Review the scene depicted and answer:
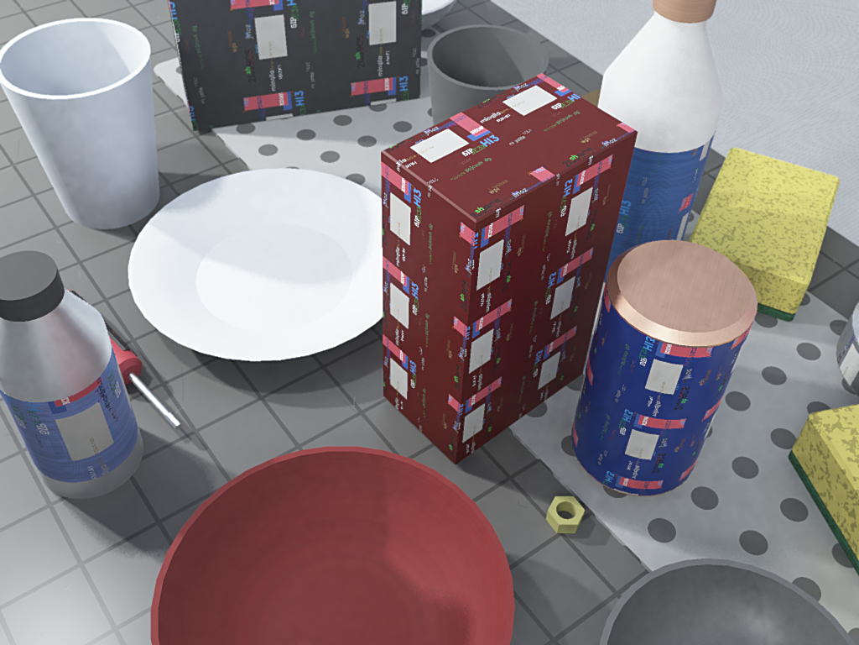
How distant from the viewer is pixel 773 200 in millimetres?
595

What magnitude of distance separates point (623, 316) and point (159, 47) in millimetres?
520

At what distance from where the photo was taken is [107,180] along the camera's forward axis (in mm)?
582

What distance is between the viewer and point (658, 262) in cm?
42.4

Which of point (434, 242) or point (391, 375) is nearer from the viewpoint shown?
point (434, 242)

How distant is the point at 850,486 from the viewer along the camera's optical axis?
450 millimetres

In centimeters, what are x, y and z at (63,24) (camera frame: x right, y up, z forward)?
(-22.6, 18.4, 58.3)

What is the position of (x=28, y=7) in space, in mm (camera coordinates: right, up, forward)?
(-342, 268, 804)

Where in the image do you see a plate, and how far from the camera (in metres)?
[262, 264], 0.586 metres

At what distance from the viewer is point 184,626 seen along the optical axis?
404 millimetres

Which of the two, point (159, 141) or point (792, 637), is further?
point (159, 141)

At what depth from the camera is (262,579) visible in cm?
44.1

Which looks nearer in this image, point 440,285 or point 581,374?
point 440,285

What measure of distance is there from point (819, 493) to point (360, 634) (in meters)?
0.240

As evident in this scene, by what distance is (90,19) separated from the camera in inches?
23.06

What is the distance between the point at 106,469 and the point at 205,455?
0.166 ft

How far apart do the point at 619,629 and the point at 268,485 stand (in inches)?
6.77

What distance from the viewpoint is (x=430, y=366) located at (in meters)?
0.460
